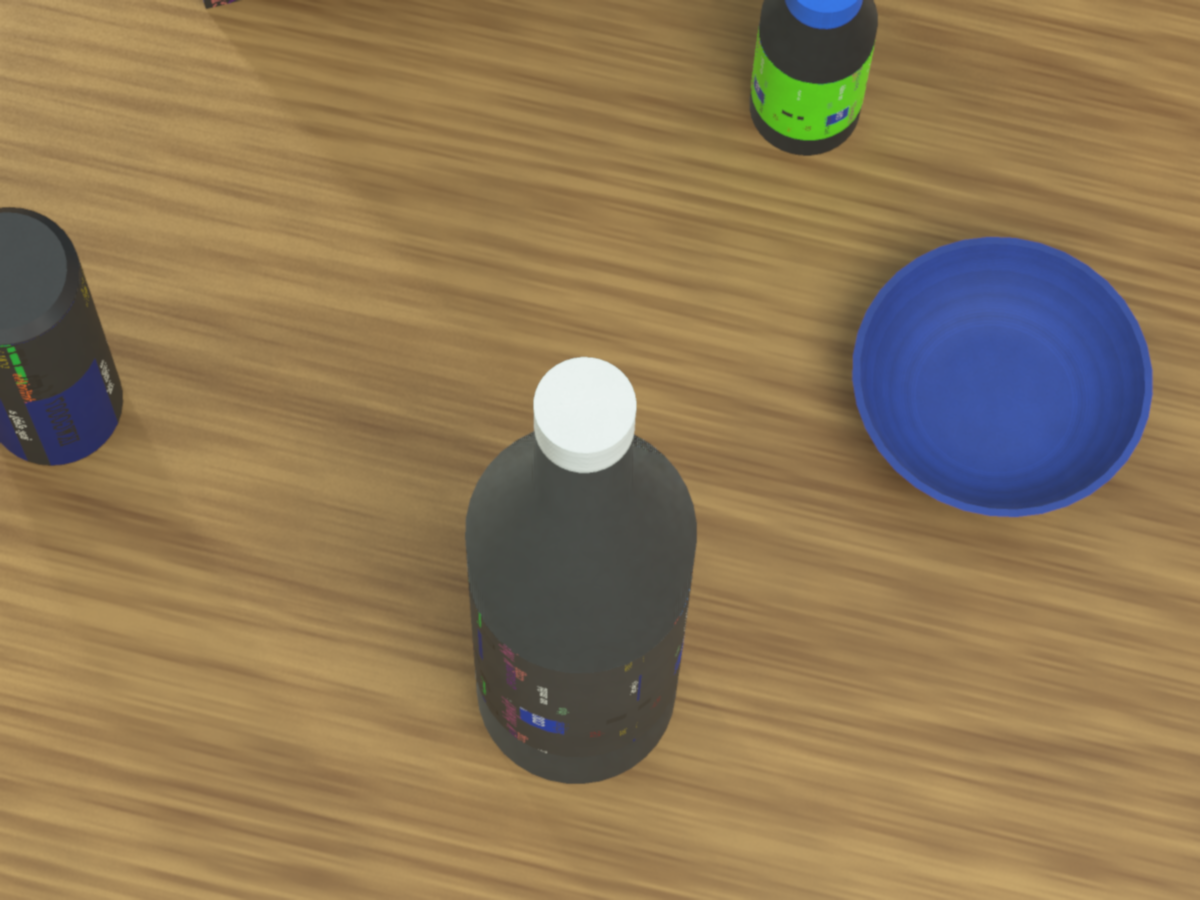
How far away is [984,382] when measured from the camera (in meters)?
1.278

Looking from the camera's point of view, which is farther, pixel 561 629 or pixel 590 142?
pixel 590 142

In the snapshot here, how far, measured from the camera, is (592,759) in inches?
46.90

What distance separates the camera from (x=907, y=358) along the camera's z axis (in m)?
1.277

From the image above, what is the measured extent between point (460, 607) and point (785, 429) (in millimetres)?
146

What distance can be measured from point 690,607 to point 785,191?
0.180 m

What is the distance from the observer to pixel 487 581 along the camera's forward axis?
3.447 ft

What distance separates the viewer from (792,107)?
4.189ft

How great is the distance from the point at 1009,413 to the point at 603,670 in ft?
0.864

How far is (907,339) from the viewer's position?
127.7 cm

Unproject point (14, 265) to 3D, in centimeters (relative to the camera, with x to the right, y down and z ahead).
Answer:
(-20.7, -6.5, 114.8)

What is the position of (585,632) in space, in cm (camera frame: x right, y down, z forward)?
(-0.5, 5.9, 104.6)

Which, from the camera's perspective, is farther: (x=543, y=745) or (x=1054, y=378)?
(x=1054, y=378)

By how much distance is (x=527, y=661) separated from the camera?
1085 mm

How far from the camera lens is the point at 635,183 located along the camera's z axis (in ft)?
4.296

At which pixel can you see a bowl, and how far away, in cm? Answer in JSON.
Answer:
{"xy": [1002, 376], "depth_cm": 127.9}

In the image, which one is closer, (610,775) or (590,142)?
(610,775)

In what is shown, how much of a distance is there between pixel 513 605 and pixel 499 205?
29.9 cm
